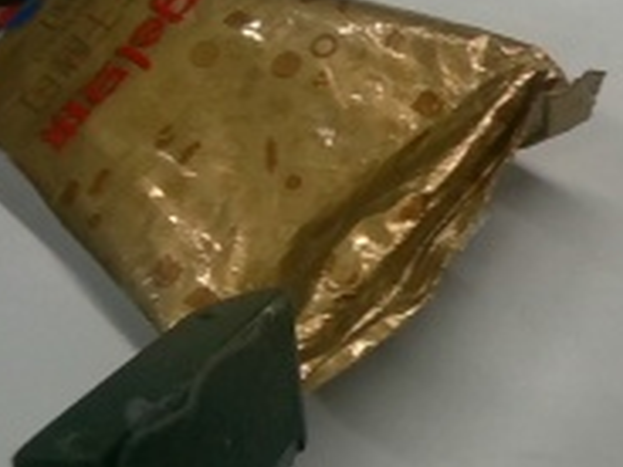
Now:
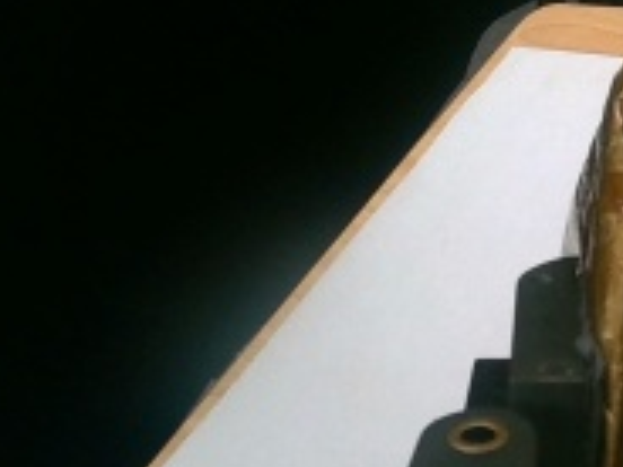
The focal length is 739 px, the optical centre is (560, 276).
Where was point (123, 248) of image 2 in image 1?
out of view
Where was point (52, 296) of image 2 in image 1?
out of view
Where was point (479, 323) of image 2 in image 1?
out of view
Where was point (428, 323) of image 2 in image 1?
out of view
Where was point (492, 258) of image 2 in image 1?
out of view
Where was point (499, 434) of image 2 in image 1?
on the gripper
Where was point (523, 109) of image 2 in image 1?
out of view
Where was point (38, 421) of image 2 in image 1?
out of view
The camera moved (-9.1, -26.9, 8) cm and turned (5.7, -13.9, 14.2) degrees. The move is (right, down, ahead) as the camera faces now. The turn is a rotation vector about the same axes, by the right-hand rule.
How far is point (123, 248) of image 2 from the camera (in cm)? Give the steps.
In image 1: out of view, so can't triangulate
Estimated depth ≈ 51.1 cm
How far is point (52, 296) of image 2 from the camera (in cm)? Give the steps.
In image 1: out of view, so can't triangulate
Estimated depth ≈ 47.3 cm
